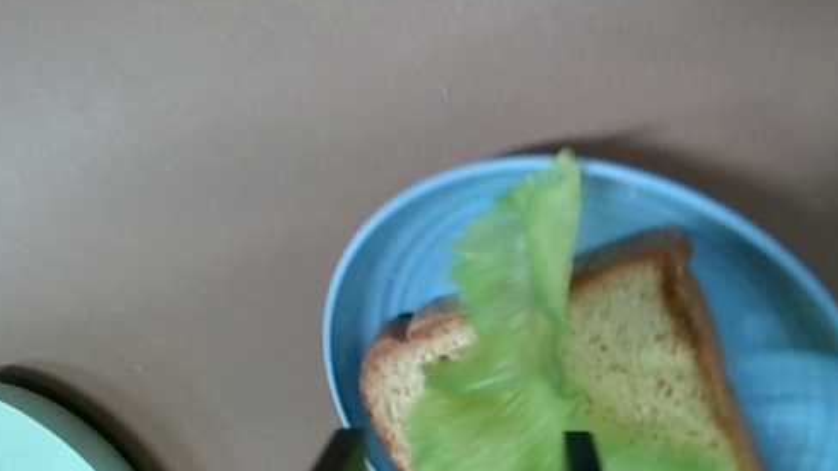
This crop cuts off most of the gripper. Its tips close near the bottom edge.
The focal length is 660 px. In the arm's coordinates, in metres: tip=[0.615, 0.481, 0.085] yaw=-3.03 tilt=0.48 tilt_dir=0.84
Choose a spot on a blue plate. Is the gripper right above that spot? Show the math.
Blue plate: pixel (801, 371)
Where the gripper would land: (540, 342)
Offset right in the picture ≈ 0.079 m
Offset up in the picture ≈ -0.003 m
Picture right, in the arm's axes = (cos(yaw), sin(yaw)) = (cos(-3.03), sin(-3.03)) = (-0.994, -0.111)
Picture up, in the arm's axes = (-sin(yaw), cos(yaw)) = (0.111, -0.994)
Move = offset right * picture right + offset up * picture up = 0.079 * (-0.994, -0.111) + (-0.003) * (0.111, -0.994) = (-0.079, -0.006) m
New position = tip + move = (0.615, 0.481) + (-0.079, -0.006) = (0.536, 0.475) m
Length of the move = sqrt((-0.079)^2 + (-0.006)^2) = 0.079 m
Lined up (within 0.02 m)? 0.079 >= 0.02, so no
